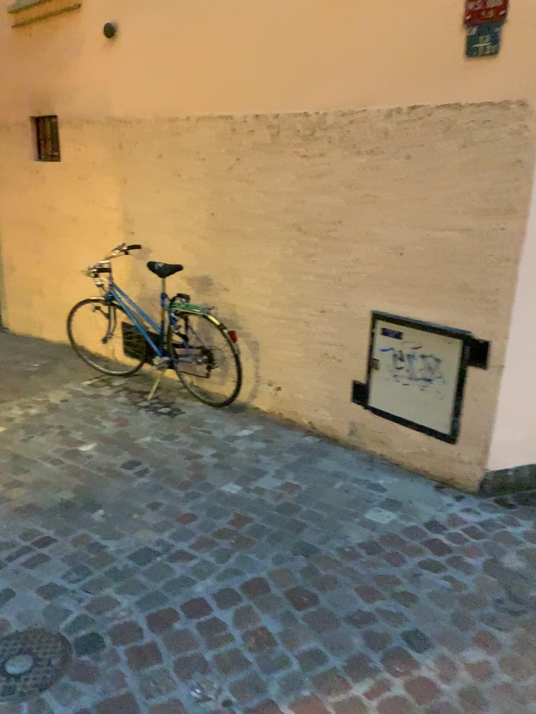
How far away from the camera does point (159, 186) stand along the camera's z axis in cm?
414

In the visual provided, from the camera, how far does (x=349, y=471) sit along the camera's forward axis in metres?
2.96

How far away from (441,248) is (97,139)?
10.0 ft

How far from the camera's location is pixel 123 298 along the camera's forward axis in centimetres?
434

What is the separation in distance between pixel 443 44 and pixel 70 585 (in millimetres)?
2541

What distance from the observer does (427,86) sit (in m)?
2.55

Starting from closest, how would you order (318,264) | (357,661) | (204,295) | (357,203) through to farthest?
(357,661) < (357,203) < (318,264) < (204,295)

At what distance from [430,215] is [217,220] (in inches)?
60.0

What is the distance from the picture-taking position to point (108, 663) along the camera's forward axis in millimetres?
1712

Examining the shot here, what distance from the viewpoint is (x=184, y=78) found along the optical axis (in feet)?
12.2

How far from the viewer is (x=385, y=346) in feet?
9.72

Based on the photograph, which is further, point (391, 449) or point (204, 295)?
point (204, 295)

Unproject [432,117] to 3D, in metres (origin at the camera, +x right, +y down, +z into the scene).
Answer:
(0.71, -1.00, 2.56)

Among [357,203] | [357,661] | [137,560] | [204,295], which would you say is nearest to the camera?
[357,661]

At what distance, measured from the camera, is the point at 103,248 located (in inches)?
190

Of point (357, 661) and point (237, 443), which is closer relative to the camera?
point (357, 661)

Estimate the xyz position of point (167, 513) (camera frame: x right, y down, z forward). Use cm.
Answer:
(-43, 70, 256)

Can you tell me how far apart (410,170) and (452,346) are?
2.67 ft

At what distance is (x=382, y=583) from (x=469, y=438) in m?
0.90

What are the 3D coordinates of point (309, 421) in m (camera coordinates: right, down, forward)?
(0.25, 0.42, 3.47)

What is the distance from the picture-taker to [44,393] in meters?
4.29

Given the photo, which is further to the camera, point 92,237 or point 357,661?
point 92,237

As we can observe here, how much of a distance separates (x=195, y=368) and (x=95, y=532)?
1.92 meters
